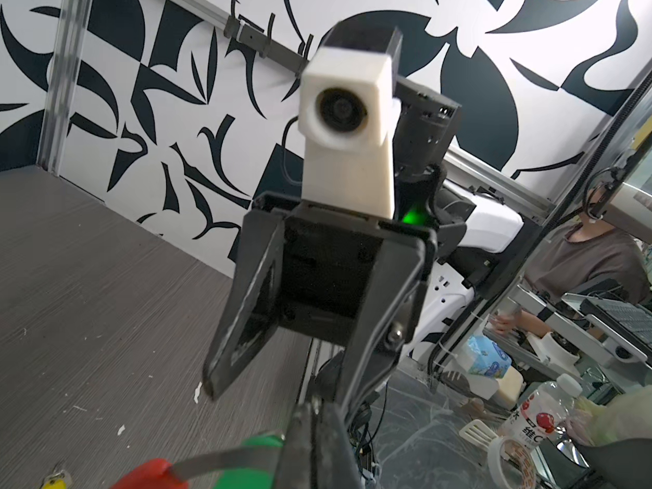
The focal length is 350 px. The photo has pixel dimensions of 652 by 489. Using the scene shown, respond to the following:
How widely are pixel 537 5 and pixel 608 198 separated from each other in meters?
0.328

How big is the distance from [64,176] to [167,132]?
305 millimetres

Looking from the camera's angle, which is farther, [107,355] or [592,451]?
[592,451]

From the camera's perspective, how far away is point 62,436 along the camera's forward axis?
40.2 centimetres

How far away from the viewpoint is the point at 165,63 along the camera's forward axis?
700 mm

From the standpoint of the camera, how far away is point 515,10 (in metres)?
0.599

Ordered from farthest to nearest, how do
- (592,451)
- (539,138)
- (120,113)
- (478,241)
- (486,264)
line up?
(592,451) > (120,113) > (539,138) > (486,264) > (478,241)

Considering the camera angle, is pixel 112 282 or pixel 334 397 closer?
pixel 334 397

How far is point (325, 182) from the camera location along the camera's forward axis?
0.589 feet

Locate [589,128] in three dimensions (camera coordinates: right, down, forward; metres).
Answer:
(0.482, -0.200, 0.651)

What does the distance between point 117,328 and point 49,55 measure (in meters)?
0.564

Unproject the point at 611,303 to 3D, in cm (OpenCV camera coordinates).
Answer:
(46.8, 8.9, 59.8)

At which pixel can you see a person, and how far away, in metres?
(584, 263), 0.689 metres

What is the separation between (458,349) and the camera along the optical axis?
0.820 m

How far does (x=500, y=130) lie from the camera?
0.670 meters

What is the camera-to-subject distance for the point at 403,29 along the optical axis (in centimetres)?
62.7

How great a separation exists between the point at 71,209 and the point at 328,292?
743mm

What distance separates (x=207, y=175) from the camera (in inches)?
30.61
